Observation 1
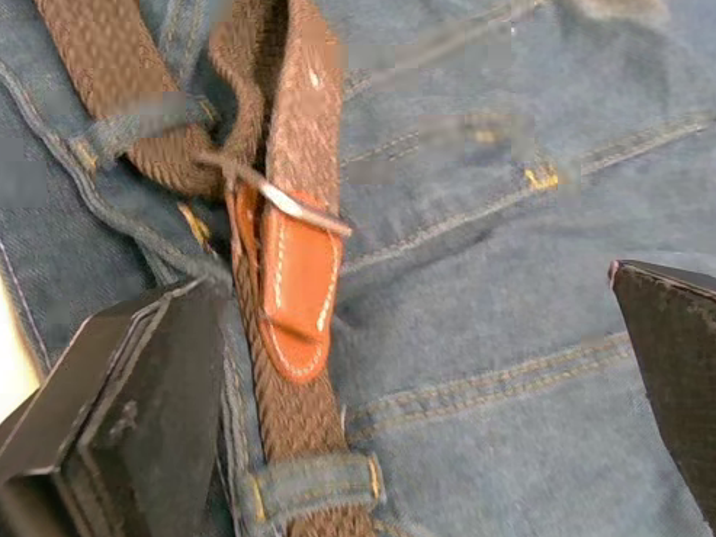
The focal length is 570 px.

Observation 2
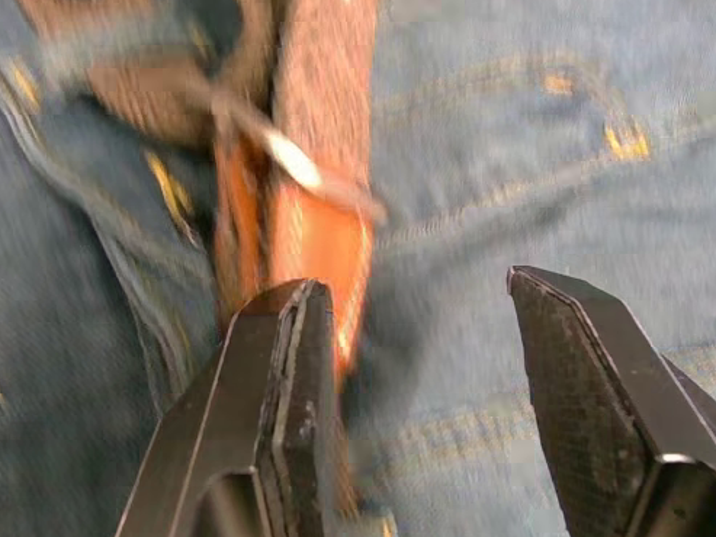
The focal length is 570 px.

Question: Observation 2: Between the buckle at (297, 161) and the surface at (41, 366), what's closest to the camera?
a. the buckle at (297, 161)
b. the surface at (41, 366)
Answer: a

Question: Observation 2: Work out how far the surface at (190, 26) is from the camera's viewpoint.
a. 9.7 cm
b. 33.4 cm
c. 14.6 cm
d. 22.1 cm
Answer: c

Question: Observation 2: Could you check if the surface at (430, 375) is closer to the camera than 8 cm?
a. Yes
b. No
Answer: b

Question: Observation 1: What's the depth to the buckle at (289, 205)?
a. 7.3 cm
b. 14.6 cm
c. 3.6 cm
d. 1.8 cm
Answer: b

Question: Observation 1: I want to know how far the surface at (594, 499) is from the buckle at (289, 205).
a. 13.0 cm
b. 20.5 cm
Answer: a

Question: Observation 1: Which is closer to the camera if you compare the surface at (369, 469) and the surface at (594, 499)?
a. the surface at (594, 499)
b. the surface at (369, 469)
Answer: b

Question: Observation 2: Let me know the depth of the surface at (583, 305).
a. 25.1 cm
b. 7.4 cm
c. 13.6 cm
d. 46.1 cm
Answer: b

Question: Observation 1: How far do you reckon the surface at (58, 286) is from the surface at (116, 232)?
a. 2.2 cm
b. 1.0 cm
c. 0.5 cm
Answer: a

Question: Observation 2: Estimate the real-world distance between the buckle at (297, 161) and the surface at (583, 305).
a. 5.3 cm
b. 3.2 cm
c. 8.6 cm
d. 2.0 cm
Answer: a

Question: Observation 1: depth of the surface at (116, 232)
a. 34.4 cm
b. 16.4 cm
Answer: b

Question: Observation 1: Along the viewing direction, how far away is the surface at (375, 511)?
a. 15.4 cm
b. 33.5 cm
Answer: a

